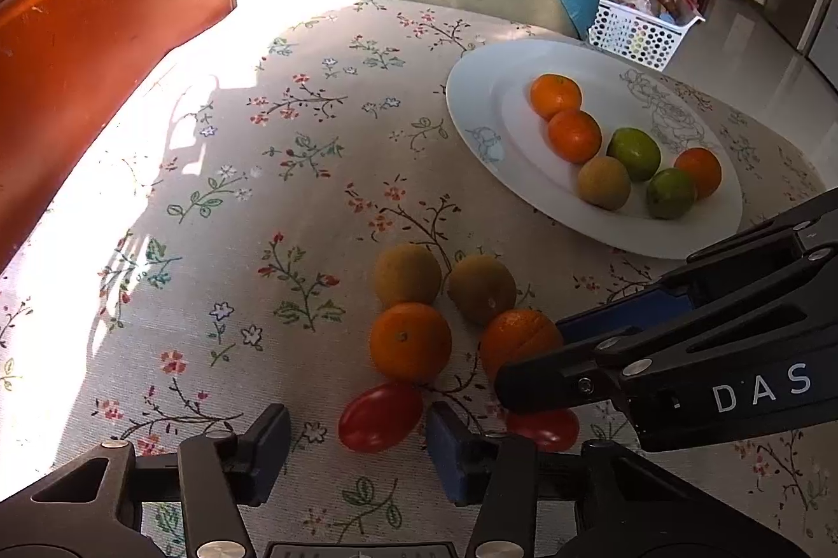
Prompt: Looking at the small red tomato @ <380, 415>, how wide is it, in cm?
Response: Around 2.0 cm across.

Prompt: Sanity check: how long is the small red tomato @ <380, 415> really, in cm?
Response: close to 3.1 cm

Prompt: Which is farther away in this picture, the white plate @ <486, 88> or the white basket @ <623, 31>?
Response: Probably the white basket.

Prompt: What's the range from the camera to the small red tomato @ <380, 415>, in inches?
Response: The depth is 6.0 in.

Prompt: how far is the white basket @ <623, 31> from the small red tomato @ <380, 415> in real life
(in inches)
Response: Roughly 50.5 in in a straight line.

